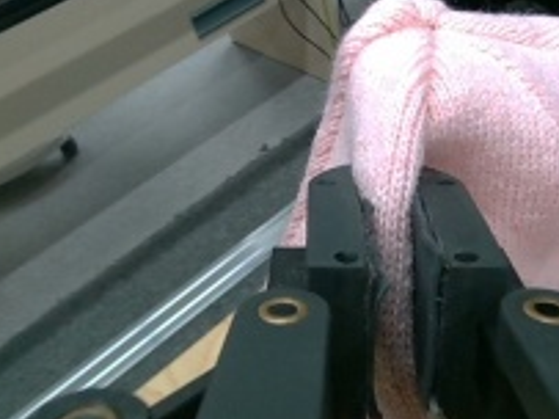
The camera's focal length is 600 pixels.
From where the picture was taken, the point at (108, 12) is about 1.27 m away.
The point at (246, 249) is at a depth of 1.36 m.
Going straight from the point at (320, 376) to the point at (494, 307) covers 0.03 m.
